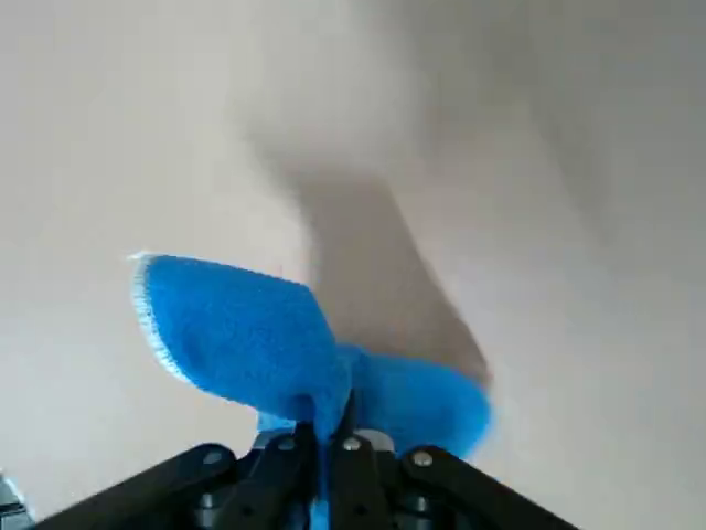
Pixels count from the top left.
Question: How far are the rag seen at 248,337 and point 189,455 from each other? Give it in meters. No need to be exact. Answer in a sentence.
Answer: The real-world distance between the rag seen at 248,337 and point 189,455 is approximately 0.04 m.

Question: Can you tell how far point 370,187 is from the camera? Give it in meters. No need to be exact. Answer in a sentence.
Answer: The distance from the camera to point 370,187 comes out to 0.25 m.

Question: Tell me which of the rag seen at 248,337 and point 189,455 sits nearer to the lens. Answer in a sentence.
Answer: Depth-wise, of the rag seen at 248,337 and point 189,455, the nearer is point 189,455.

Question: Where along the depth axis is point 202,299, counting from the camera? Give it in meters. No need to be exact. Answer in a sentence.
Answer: The estimated depth of point 202,299 from the camera is 0.13 m.

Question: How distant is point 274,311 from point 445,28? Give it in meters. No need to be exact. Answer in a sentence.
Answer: Measured in 3D, the distance from point 445,28 to point 274,311 is 0.17 m.

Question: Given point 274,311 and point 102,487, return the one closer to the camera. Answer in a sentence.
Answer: Looking at point 274,311 and point 102,487, the camera sits closer to point 274,311.

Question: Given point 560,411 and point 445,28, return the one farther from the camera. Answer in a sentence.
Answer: Of point 560,411 and point 445,28, the more distant from the viewpoint is point 560,411.

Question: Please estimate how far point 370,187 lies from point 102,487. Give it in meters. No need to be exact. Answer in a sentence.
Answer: Going straight from point 370,187 to point 102,487 covers 0.36 m.

